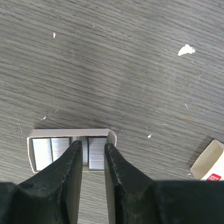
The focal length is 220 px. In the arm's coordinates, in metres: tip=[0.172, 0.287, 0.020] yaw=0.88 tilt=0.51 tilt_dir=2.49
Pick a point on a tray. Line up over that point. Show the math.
Tray: at (67, 132)
Spot straight below the gripper: (92, 143)
Error right in the image ~ -0.018 m
Error up in the image ~ 0.007 m
Image right, in the arm's axes = (cos(yaw), sin(yaw)) = (cos(0.88), sin(0.88)) = (0.637, 0.771)
Image up, in the arm's axes = (-sin(yaw), cos(yaw)) = (-0.771, 0.637)
Move = error right * image right + error up * image up = -0.018 * (0.637, 0.771) + 0.007 * (-0.771, 0.637) = (-0.017, -0.009) m
New position = tip + move = (0.172, 0.287) + (-0.017, -0.009) = (0.155, 0.278) m
Length of the move = sqrt((-0.017)**2 + (-0.009)**2) = 0.019 m
Lined up already (within 0.02 m)? 0.019 < 0.02, so yes
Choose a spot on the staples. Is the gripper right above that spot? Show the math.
Staples: at (42, 151)
Spot straight below the gripper: (92, 143)
Error right in the image ~ -0.036 m
Error up in the image ~ -0.007 m
Image right, in the arm's axes = (cos(yaw), sin(yaw)) = (cos(0.88), sin(0.88)) = (0.637, 0.771)
Image up, in the arm's axes = (-sin(yaw), cos(yaw)) = (-0.771, 0.637)
Move = error right * image right + error up * image up = -0.036 * (0.637, 0.771) + (-0.007) * (-0.771, 0.637) = (-0.018, -0.032) m
New position = tip + move = (0.172, 0.287) + (-0.018, -0.032) = (0.154, 0.255) m
Length of the move = sqrt((-0.018)**2 + (-0.032)**2) = 0.037 m
Lined up (within 0.02 m)? 0.037 >= 0.02, so no
